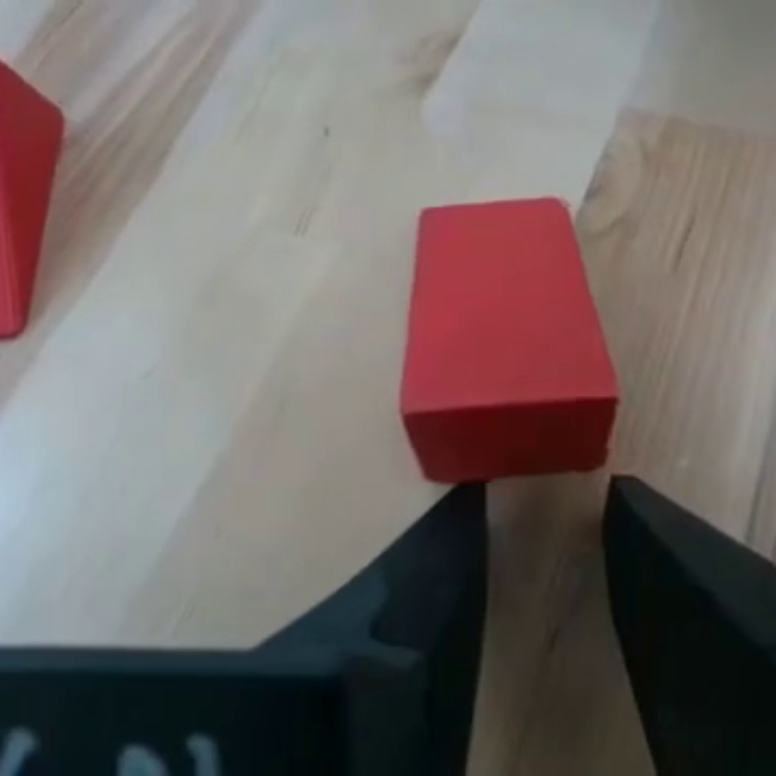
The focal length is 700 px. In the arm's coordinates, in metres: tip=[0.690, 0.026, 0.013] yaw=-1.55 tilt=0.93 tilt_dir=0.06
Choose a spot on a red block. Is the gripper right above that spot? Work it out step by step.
Red block: pixel (507, 324)
Spot straight below the gripper: (544, 509)
Gap right in the image ≈ -0.006 m
Gap up in the image ≈ 0.015 m
Image right, in the arm's axes = (cos(yaw), sin(yaw)) = (cos(-1.55), sin(-1.55)) = (0.021, -1.000)
Image up, in the arm's axes = (-sin(yaw), cos(yaw)) = (1.000, 0.021)
Move = gap right × image right + gap up × image up = -0.006 × (0.021, -1.000) + 0.015 × (1.000, 0.021) = (0.015, 0.006) m
Goal = tip + move = (0.690, 0.026) + (0.015, 0.006) = (0.705, 0.032) m
Length of the move = √(0.015² + 0.006²) = 0.016 m
Lined up (within 0.02 m)? 0.016 < 0.02, so yes
